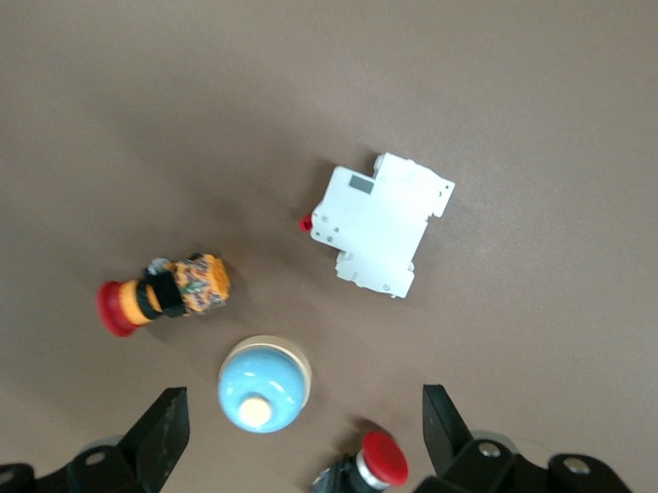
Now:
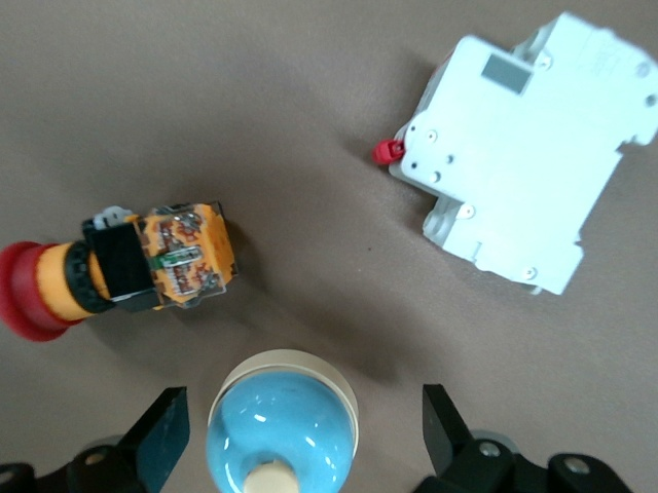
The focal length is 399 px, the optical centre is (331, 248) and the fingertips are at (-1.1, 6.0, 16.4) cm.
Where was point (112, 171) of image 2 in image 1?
[154, 234]
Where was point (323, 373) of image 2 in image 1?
[286, 348]
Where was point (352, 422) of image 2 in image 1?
[304, 376]
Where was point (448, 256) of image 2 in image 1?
[341, 280]
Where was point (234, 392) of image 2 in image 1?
[234, 360]
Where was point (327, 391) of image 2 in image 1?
[288, 358]
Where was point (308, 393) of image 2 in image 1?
[277, 360]
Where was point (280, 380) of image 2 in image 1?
[260, 353]
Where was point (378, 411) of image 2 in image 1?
[322, 370]
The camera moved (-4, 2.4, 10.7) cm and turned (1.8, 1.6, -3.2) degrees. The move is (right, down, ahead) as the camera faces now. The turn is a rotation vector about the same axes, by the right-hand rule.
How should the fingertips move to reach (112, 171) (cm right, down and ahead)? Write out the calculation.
Match in image 1: (154, 234)
Lens distortion: small
Corrected for the turn = (154, 234) rotated by (-1.8, -1.6, 3.2) degrees = (141, 236)
Disparity in y = 236 - 171 = 65 px
Pixels from centre = 236 - 248 = -12 px
Depth = (focal length · move down - pixels from centre · move ahead) / disparity = (399 · 2.4 - (-12) · 10.7) / 65 = (957.6 - (-128.4)) / 65 = 1086 / 65 = 16.7 cm
Right of the camera = (x - centre x) · depth / focal length = (112 - 331) · 16.7 / 399 = -9.2 cm
Down from the camera = (y - centre y) · depth / focal length = (171 - 248) · 16.7 / 399 = -3.2 cm
From the fingertips = (right, down, depth) - fingertips = (-9.2, -3.2, 16.7) - (-1.1, 6.0, 16.4) = (-8.1, -9.2, 0.3) cm
Would closing now pinch that exact spot? no
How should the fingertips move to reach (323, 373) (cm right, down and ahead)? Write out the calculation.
Match in image 1: (286, 348)
Lens distortion: small
Corrected for the turn = (286, 348) rotated by (-1.8, -1.6, 3.2) degrees = (268, 359)
Disparity in x = 268 - 323 = -55 px
Pixels from centre = 268 - 331 = -63 px
Depth = (focal length · move right - pixels from centre · move ahead) / disparity = (399 · (-4) - (-63) · 10.7) / (-55) = (-1596 - (-674.1)) / (-55) = -921.9 / (-55) = 16.8 cm
Right of the camera = (x - centre x) · depth / focal length = (323 - 331) · 16.8 / 399 = -0.3 cm
Down from the camera = (y - centre y) · depth / focal length = (373 - 248) · 16.8 / 399 = 5.3 cm
From the fingertips = (right, down, depth) - fingertips = (-0.3, 5.3, 16.8) - (-1.1, 6.0, 16.4) = (0.8, -0.7, 0.4) cm
Would closing now pinch that exact spot? yes
